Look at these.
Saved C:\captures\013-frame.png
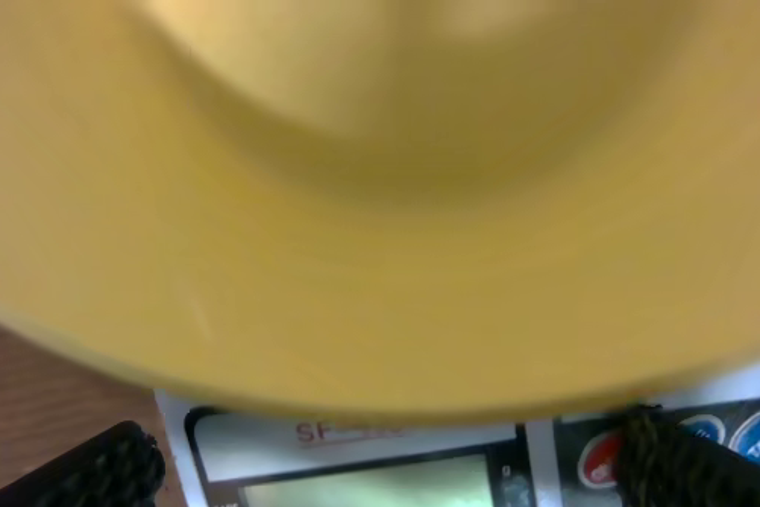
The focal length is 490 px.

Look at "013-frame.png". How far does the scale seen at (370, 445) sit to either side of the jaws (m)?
left: 0.003

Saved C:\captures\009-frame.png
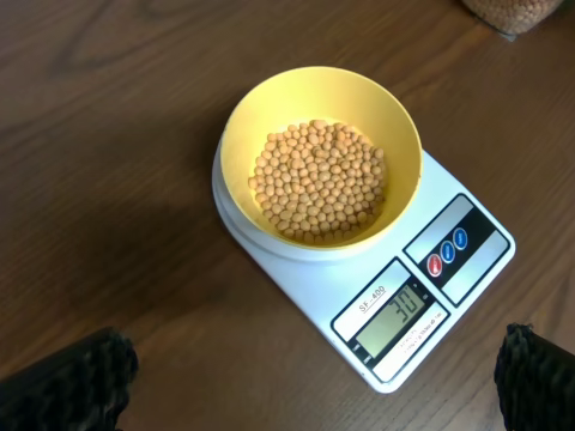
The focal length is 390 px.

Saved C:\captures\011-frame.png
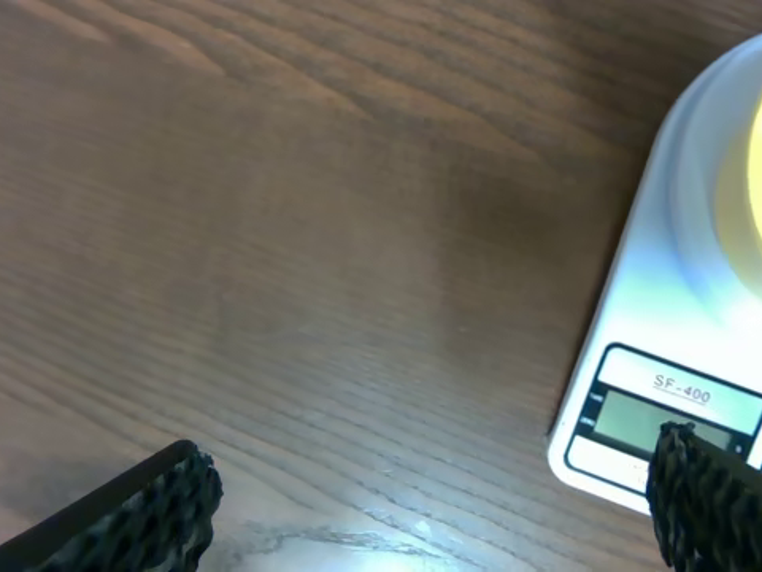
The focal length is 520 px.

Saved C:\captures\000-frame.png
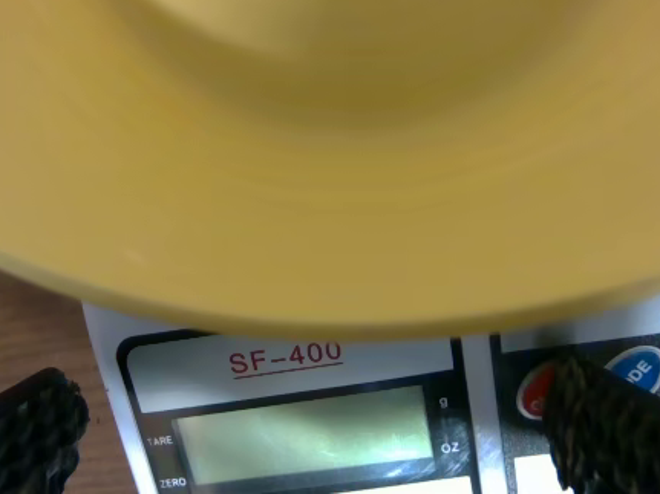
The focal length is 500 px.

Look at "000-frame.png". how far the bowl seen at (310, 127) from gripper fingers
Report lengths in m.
0.053

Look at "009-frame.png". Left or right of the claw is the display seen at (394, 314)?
right

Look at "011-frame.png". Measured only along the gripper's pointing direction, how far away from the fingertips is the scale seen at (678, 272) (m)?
0.119

